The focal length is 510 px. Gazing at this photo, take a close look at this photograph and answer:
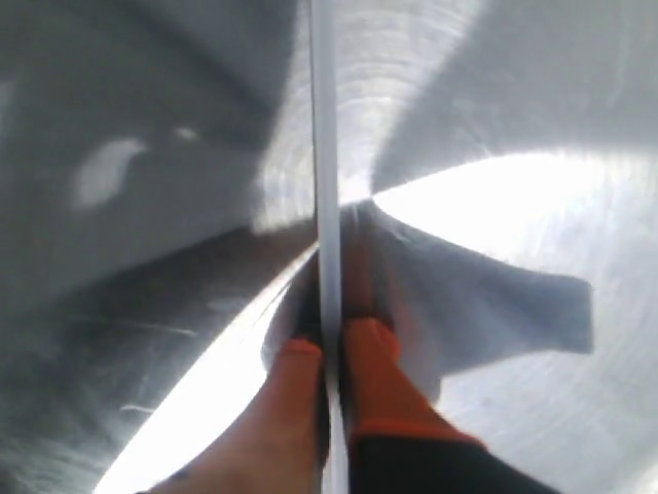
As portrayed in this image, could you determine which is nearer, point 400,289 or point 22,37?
point 22,37

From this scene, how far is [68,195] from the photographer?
0.346ft

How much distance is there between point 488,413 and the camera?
12.8cm

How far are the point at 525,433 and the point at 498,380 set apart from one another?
1.7cm

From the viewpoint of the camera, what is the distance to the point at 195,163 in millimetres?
104

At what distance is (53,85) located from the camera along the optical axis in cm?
10.0

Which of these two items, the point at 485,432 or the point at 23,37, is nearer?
the point at 23,37

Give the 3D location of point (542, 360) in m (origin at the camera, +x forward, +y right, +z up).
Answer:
(0.124, 0.052, -0.033)

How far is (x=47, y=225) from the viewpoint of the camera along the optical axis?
0.11 meters

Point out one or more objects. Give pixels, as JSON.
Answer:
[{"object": "stick", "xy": [324, 124]}]

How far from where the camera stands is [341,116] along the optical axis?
0.11 metres

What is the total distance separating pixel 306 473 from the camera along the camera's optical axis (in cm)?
6.3

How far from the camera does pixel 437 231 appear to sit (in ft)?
0.38

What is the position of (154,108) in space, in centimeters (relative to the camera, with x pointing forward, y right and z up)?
(10.1, -3.4, 2.3)

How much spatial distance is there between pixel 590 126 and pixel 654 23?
0.077 ft

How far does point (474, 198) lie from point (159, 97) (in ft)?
0.23

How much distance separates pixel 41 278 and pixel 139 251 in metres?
0.02
